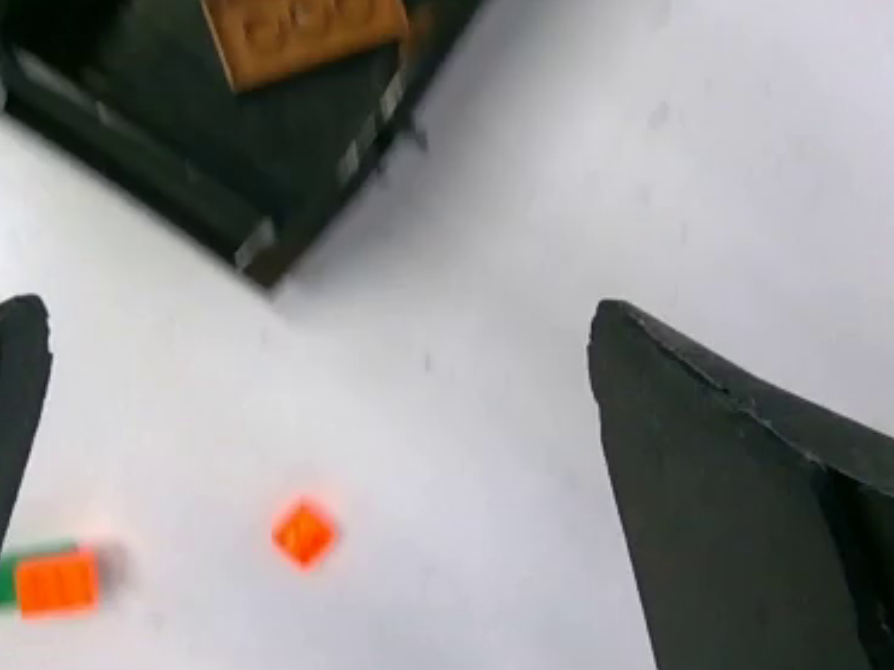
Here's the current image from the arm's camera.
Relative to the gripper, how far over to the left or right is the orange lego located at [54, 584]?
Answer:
Maybe 91mm left.
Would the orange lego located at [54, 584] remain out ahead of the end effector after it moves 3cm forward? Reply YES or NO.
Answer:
NO
